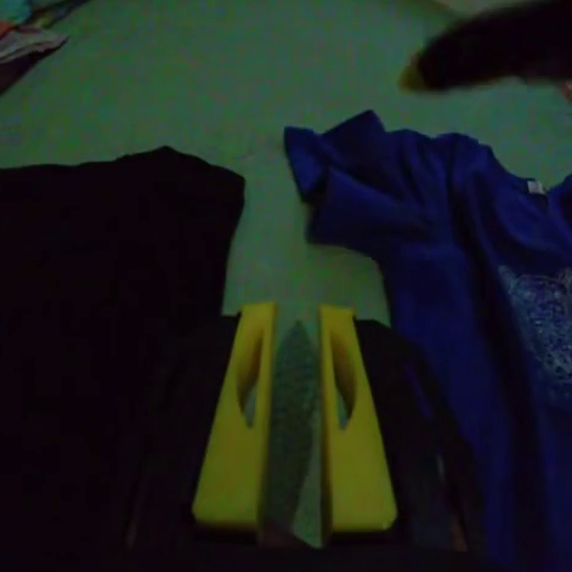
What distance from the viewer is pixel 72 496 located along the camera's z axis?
0.745ft

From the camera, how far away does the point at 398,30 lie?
0.894m

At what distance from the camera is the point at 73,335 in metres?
0.285

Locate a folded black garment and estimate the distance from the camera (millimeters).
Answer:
(39, 344), 274 millimeters

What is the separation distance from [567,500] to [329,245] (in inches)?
17.50

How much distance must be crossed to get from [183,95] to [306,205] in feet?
0.973

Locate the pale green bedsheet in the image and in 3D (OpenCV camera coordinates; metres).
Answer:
(247, 52), at (-0.081, -0.474, 0.608)

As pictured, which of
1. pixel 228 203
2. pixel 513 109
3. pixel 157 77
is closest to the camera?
pixel 228 203

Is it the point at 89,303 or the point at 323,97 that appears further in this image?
the point at 323,97

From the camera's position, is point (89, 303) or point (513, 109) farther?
point (513, 109)

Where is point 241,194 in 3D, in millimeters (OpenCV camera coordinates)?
(-52, -106, 391)

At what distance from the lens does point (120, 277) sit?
31.8cm

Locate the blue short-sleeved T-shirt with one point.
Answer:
[513, 344]

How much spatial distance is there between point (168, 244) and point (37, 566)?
0.343 metres

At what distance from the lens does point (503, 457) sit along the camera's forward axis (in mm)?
295

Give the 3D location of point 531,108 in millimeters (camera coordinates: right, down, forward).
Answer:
(783, -605, 865)

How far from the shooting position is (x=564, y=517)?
26.5cm

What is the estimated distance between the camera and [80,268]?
31.3cm

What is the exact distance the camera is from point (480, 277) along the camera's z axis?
392 mm

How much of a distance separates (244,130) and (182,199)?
0.181 metres
